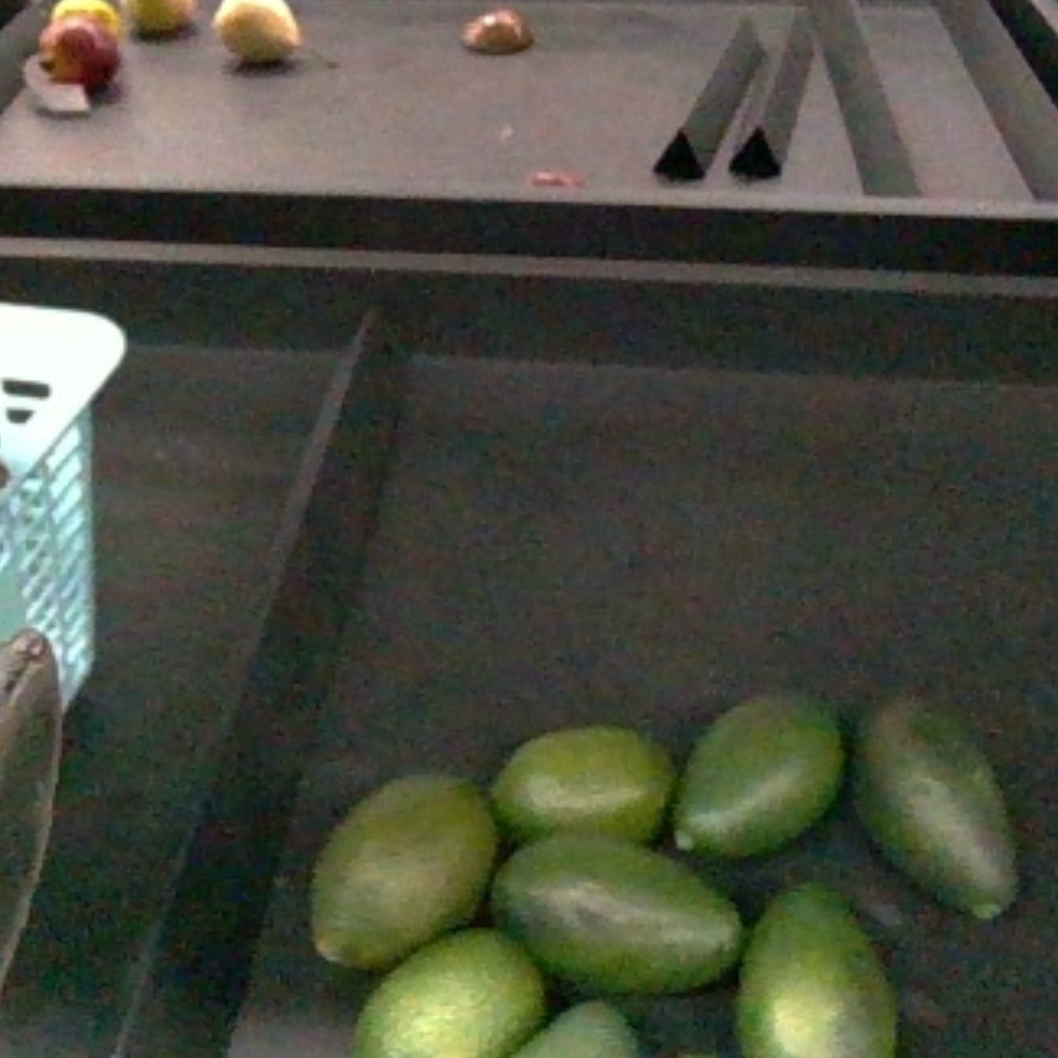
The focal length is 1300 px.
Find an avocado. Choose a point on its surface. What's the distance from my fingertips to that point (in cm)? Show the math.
Where the fingertips would meet: at (584, 688), depth ≈ 10.0 cm
Avocado: at (607, 916), depth ≈ 50.4 cm
Forward = object depth − fingertip depth = 50.4 − 10.0 = 40.4 cm
Right of the fingertips ≈ 4.1 cm
Down from the fingertips ≈ 18.0 cm
Total distance = √(forward² + right² + down²) = √(40.4² + 4.1² + 18.0²) = 44.4 cm
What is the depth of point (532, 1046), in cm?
46.5
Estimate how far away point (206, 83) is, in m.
1.33
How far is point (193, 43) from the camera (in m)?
1.44
